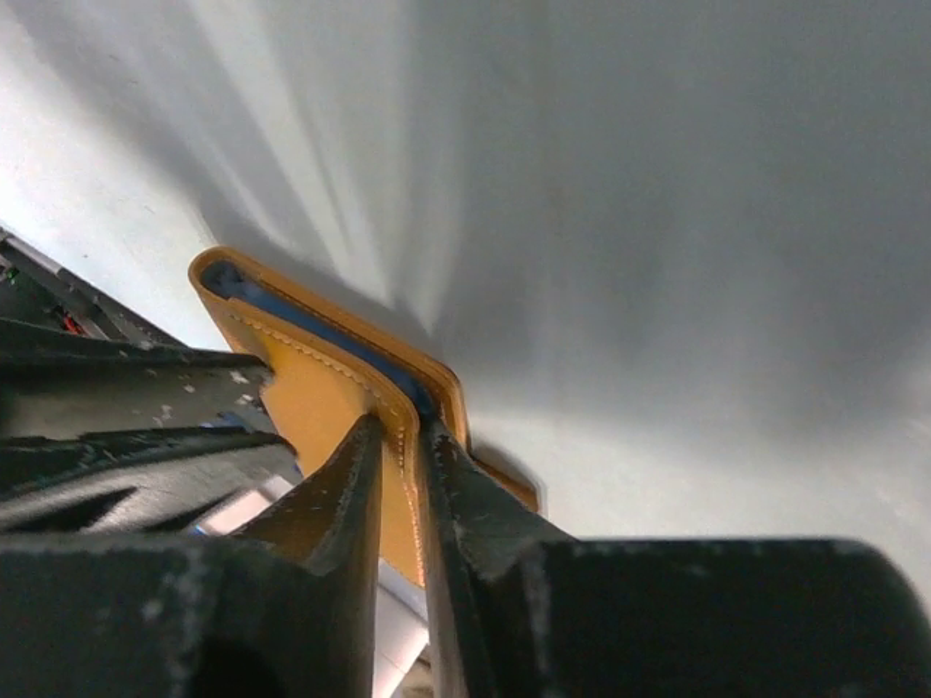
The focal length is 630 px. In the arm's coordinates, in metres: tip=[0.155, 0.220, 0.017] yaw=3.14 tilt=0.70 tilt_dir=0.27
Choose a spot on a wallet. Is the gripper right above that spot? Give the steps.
Wallet: pixel (352, 374)
Going straight down, the gripper lands at: (400, 423)
Gap right in the picture ≈ -0.010 m
Gap up in the picture ≈ 0.018 m
Picture right, in the arm's axes = (cos(yaw), sin(yaw)) = (cos(3.14), sin(3.14)) = (-1.000, 0.002)
Picture up, in the arm's axes = (-sin(yaw), cos(yaw)) = (-0.002, -1.000)
Move = gap right * picture right + gap up * picture up = -0.010 * (-1.000, 0.002) + 0.018 * (-0.002, -1.000) = (0.010, -0.018) m
Goal = tip + move = (0.155, 0.220) + (0.010, -0.018) = (0.165, 0.202) m
Length of the move = sqrt(0.010^2 + (-0.018)^2) = 0.021 m
Lined up (within 0.02 m)? 0.021 >= 0.02, so no
